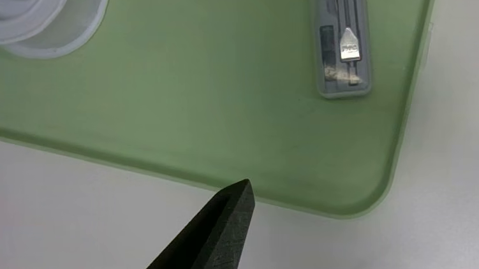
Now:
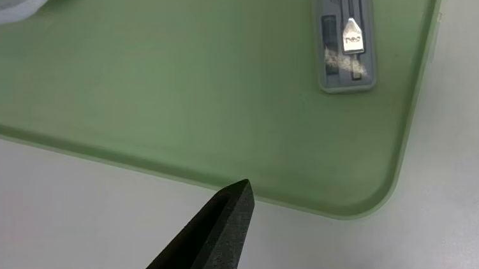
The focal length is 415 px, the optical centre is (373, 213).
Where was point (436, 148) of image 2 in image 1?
[430, 151]
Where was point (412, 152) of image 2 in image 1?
[406, 154]
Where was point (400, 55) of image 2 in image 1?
[395, 62]
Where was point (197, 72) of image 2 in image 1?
[201, 80]
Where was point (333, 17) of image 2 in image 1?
[331, 27]
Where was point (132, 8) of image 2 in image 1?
[141, 20]
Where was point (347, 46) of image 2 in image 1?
[344, 54]
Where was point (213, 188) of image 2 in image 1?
[214, 189]
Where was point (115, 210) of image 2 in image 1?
[120, 212]
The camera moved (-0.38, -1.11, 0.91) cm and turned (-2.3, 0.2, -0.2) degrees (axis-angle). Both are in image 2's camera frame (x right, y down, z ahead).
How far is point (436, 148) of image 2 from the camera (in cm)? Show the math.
Same point in image 1: (430, 151)
Lens distortion: small
Corrected for the turn = (430, 151) rotated by (2.3, -0.2, 0.2) degrees = (429, 134)
Shift in y = 134 − 148 = -14 px
Pixels from centre = 134 − 213 = -79 px
Depth = (focal length × move down − pixels from centre × move ahead) / shift = (415 × (-1.11) − (-79) × 0.91) / (-14) = (-460.65 − (-71.89)) / (-14) = -388.76 / (-14) = 27.8 cm
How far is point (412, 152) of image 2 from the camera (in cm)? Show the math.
Same point in image 1: (406, 154)
Lens distortion: small
Corrected for the turn = (406, 154) rotated by (2.3, -0.2, 0.2) degrees = (405, 137)
Shift in y = 137 − 152 = -15 px
Pixels from centre = 137 − 213 = -76 px
Depth = (focal length × move down − pixels from centre × move ahead) / shift = (415 × (-1.11) − (-76) × 0.91) / (-15) = (-460.65 − (-69.16)) / (-15) = -391.49 / (-15) = 26.1 cm
